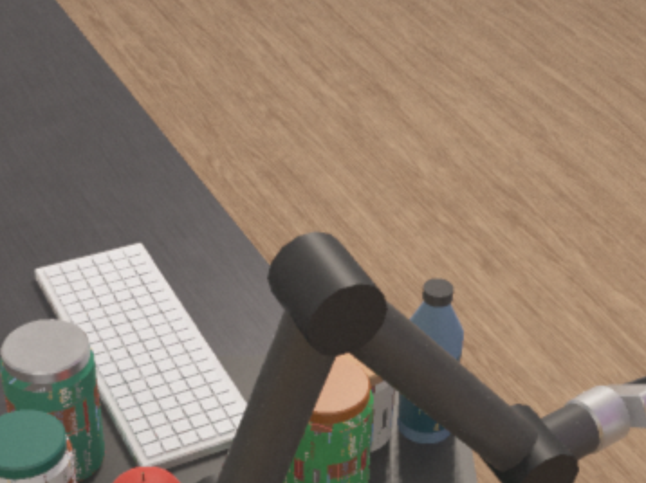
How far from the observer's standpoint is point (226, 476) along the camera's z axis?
3.524ft

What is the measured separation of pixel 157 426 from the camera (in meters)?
1.34

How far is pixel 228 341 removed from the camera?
1479mm

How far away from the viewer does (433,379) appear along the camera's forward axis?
106.3 cm

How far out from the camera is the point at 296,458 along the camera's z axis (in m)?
1.22

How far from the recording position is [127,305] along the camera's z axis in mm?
1499
